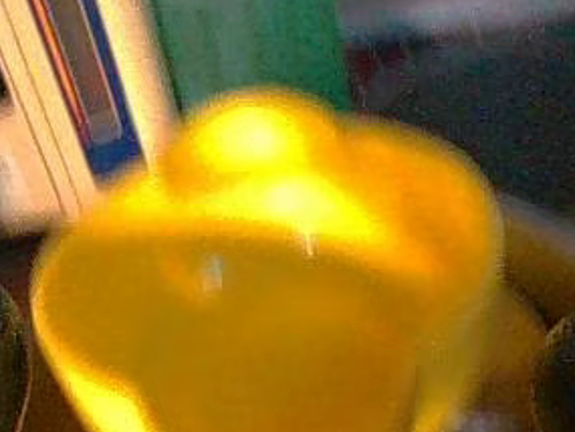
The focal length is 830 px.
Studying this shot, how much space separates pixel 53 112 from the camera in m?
0.256

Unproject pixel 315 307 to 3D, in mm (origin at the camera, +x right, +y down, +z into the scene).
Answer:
(7, 23, 207)

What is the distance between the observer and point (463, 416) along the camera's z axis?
20.2cm

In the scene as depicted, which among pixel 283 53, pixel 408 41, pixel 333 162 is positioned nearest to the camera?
pixel 333 162

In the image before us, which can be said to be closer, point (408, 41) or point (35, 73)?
point (35, 73)

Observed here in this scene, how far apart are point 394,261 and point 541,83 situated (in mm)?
248

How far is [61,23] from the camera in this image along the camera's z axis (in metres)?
0.242

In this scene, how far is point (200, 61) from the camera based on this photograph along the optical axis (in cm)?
26.5

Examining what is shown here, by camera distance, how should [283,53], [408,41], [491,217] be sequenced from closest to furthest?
[491,217] < [283,53] < [408,41]

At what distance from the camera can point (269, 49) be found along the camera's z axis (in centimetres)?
26.4

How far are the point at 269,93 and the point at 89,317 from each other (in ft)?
0.358

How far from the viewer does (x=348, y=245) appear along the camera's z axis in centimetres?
22.4

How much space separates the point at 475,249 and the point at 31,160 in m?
0.147

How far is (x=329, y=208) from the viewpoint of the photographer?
0.230 metres

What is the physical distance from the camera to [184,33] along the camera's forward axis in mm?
259

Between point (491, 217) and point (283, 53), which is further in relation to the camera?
point (283, 53)

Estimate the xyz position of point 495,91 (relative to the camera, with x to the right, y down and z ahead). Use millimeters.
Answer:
(102, -60, 419)

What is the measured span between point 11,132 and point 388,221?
12.1 cm

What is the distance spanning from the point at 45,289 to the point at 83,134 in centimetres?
8.4

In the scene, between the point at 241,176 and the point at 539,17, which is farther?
the point at 539,17

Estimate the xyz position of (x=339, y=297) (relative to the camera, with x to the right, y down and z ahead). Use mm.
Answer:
(13, 21, 209)

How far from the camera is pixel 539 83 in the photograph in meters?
0.425

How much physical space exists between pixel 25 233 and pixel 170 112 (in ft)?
0.213
